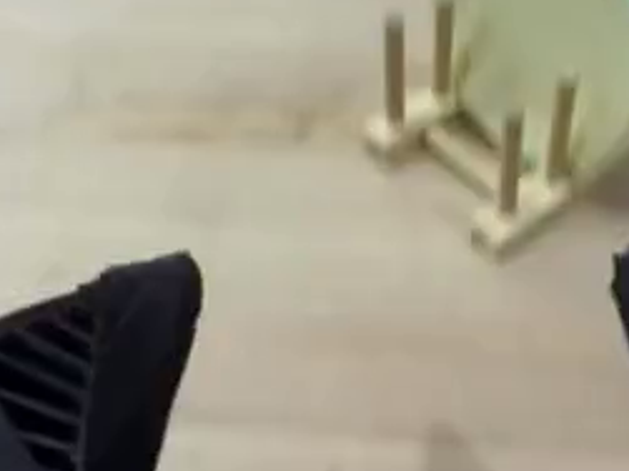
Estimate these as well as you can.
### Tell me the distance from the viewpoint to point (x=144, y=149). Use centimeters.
It's 41.6 cm away.

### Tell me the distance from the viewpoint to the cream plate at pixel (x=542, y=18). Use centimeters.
It's 33.4 cm away.

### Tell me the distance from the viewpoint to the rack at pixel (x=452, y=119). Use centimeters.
It's 39.6 cm away.

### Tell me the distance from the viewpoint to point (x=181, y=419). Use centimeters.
It's 32.8 cm away.

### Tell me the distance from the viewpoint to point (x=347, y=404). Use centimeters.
It's 32.4 cm away.

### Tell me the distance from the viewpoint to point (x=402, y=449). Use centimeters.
It's 31.0 cm away.

